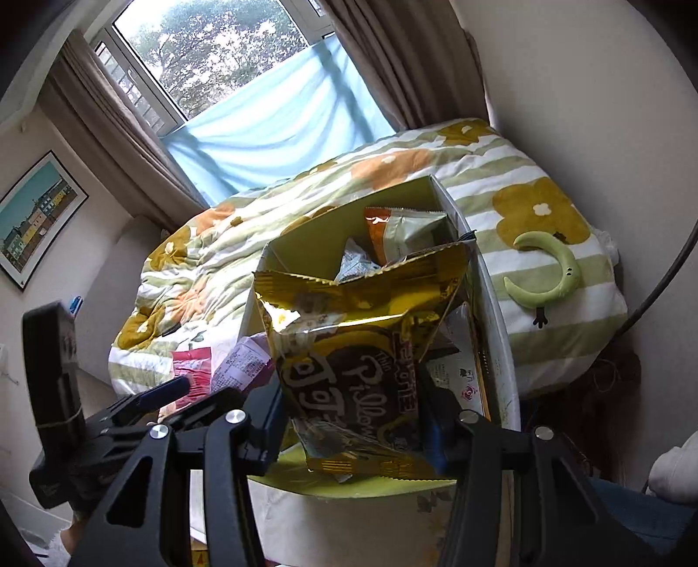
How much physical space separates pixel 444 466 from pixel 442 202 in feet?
0.953

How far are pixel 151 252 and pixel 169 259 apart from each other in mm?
368

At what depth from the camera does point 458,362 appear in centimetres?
20.2

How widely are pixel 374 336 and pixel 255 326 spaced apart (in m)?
0.255

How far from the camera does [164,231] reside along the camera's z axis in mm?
1473

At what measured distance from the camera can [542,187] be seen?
56.3 centimetres

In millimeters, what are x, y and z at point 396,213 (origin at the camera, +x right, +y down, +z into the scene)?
(56, -103, 311)

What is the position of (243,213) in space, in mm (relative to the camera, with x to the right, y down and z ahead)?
(-515, -408, 1174)

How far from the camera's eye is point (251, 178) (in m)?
1.489

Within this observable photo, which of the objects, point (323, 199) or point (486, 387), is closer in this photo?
point (486, 387)

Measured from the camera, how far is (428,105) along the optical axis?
104.3 centimetres

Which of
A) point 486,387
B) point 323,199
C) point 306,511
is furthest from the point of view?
point 323,199

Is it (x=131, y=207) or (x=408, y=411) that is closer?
(x=408, y=411)

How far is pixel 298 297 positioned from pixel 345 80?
4.897 ft

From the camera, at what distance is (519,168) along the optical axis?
64.0 cm

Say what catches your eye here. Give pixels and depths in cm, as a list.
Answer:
- shiny gold foil snack pack [362, 349]: 8.1 cm

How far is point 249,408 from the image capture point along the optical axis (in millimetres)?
82

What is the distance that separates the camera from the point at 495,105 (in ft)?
2.837
